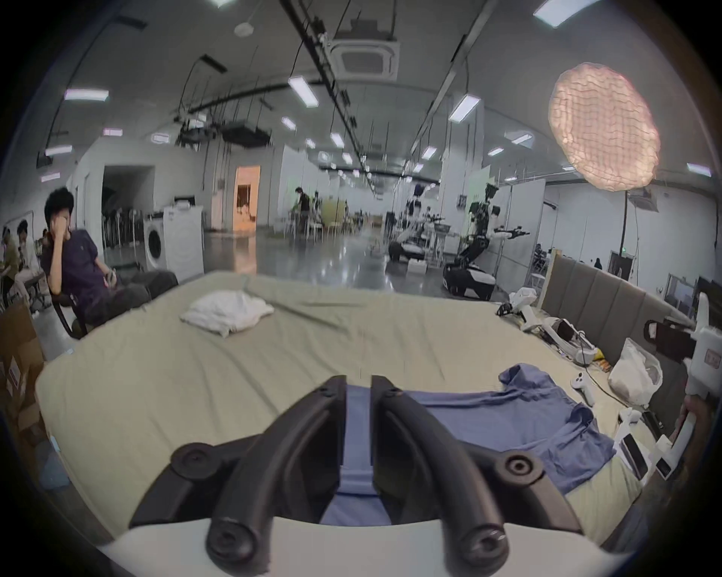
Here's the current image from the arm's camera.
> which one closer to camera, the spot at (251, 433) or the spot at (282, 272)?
spot at (251, 433)
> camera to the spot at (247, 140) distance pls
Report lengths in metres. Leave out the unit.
5.03
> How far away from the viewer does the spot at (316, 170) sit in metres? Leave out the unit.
6.51
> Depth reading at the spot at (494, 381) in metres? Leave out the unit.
0.45
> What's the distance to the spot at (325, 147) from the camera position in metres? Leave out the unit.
6.38
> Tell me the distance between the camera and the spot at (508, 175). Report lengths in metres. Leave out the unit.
5.54
